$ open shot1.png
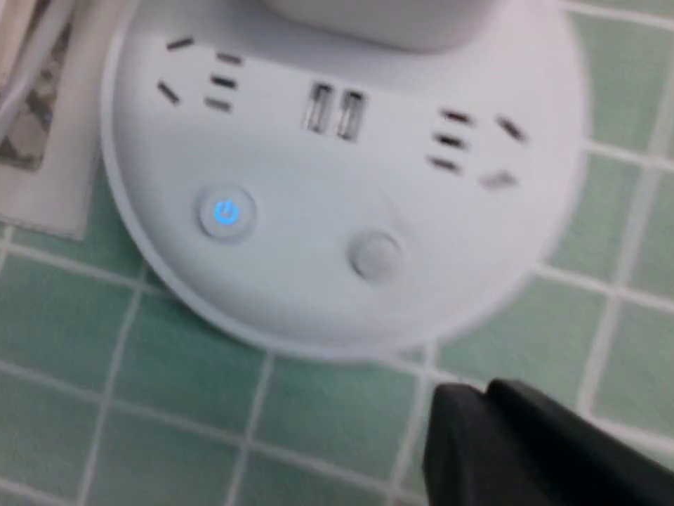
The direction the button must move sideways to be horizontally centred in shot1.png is right.
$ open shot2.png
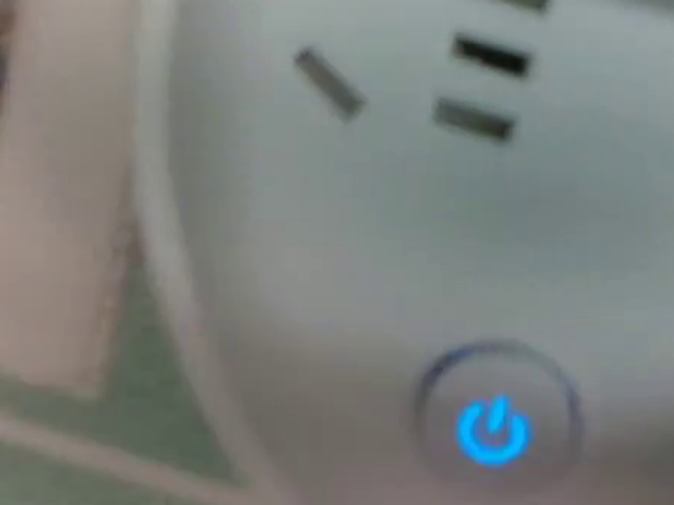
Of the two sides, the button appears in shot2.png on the right.
